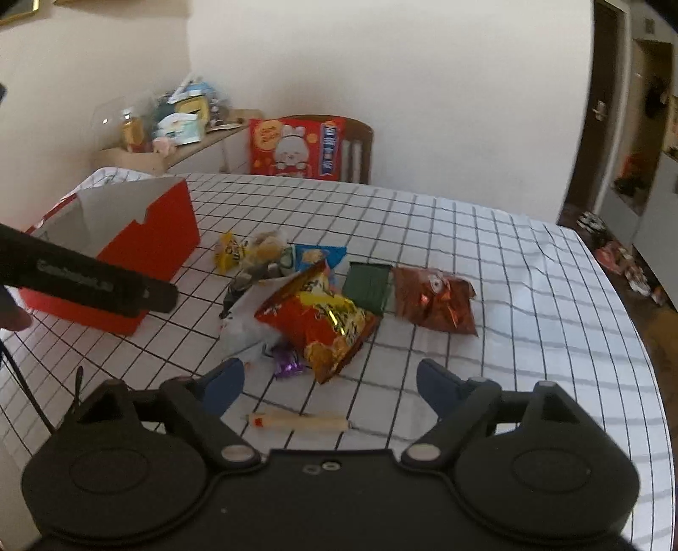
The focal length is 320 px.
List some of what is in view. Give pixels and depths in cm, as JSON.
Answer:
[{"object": "big red-and-yellow crinkled chip bag", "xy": [321, 322], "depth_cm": 25.4}, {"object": "thin pale wrapped stick", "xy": [300, 421], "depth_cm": 23.9}, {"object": "flat dark-green packet", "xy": [368, 284], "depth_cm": 36.3}, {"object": "brown foil packet", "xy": [436, 301], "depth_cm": 29.5}]

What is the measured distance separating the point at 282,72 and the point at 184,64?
449 millimetres

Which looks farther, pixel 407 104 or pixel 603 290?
pixel 407 104

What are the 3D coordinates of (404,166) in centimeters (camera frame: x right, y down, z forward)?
(27.5, -46.8, 112.8)

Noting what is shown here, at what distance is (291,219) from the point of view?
0.496 m

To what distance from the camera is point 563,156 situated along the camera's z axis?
887mm

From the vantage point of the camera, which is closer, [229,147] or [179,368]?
[179,368]

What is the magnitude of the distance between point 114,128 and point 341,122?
2.546 ft

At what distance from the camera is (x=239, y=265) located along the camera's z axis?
1.323 feet

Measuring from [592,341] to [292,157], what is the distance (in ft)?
3.423

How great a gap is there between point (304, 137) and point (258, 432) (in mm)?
1026

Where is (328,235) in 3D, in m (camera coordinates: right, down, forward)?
(-0.008, -0.079, 0.461)

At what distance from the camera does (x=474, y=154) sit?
1013 millimetres

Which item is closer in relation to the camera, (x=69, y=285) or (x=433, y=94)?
(x=69, y=285)

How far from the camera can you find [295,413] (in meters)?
0.250

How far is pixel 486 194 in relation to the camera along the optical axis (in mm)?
1098

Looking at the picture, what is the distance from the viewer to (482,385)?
0.084 metres

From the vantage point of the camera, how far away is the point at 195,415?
6.7 centimetres
